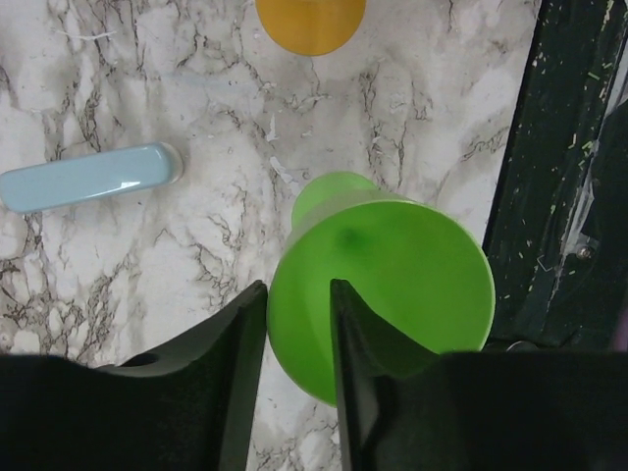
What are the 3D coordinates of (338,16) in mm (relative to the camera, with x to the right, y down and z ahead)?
(14, -154, 262)

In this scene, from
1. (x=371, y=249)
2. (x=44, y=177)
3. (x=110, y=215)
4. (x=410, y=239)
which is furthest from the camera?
(x=110, y=215)

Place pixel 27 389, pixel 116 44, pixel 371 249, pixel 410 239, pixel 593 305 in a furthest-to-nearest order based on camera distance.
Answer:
pixel 593 305 > pixel 116 44 > pixel 371 249 > pixel 410 239 > pixel 27 389

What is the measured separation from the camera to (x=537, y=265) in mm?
312

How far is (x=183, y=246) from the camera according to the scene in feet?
0.98

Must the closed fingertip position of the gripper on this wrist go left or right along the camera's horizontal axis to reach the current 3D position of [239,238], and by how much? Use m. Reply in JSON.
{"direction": "left", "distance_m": 0.053}

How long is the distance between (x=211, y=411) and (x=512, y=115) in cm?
29.8

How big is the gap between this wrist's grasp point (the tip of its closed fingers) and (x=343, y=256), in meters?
0.07

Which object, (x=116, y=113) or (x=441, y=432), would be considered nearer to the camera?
(x=441, y=432)

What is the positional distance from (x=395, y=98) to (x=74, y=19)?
22.7 cm

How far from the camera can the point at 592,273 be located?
0.31m

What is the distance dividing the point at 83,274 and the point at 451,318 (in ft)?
0.92

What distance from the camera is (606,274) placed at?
312mm

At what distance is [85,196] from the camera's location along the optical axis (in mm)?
242

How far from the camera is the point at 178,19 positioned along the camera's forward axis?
0.852 ft

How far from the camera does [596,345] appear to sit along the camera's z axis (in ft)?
1.07

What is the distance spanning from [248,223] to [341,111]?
0.355 feet

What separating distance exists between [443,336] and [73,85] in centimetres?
29.0

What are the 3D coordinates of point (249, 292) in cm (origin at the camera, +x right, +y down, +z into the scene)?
(-2.2, 1.7, 12.3)

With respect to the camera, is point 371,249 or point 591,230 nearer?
point 371,249

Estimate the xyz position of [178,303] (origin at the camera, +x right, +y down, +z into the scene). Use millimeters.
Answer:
(-113, 51, 310)

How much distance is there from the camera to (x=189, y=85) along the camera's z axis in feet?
0.89

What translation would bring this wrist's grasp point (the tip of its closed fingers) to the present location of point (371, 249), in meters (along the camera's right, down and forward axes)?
(0.036, -0.014, 0.055)

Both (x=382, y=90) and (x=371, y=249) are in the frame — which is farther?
(x=382, y=90)

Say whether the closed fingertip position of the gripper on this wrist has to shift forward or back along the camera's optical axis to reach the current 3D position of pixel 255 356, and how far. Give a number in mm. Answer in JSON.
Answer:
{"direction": "back", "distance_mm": 42}

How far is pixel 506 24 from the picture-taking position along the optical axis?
0.27 m

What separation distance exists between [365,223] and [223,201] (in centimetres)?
13.1
